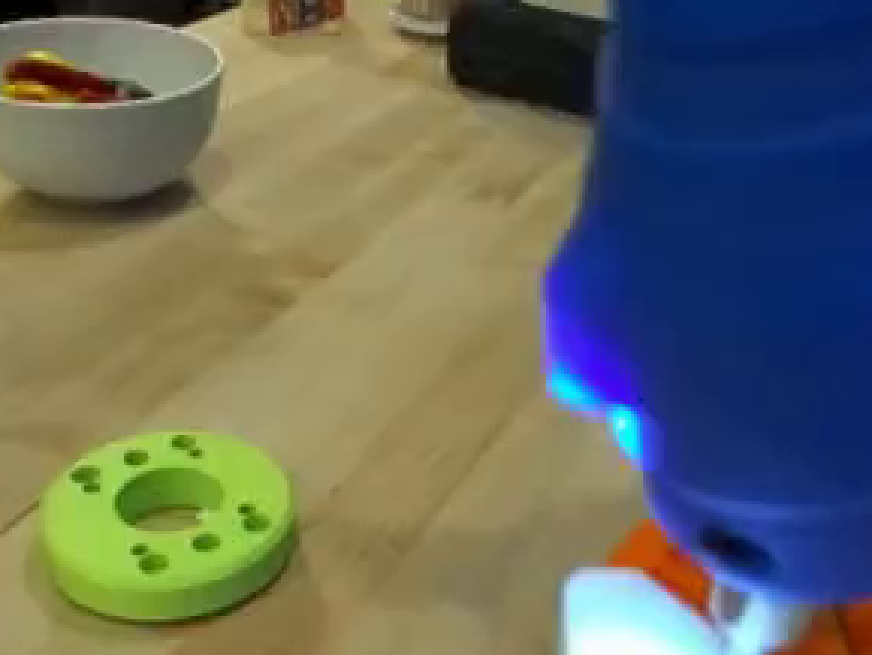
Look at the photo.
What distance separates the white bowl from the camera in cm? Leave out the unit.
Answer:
57.0
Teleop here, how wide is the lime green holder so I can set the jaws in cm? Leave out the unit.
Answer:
8.5
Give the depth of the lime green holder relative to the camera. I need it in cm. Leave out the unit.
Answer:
36.6
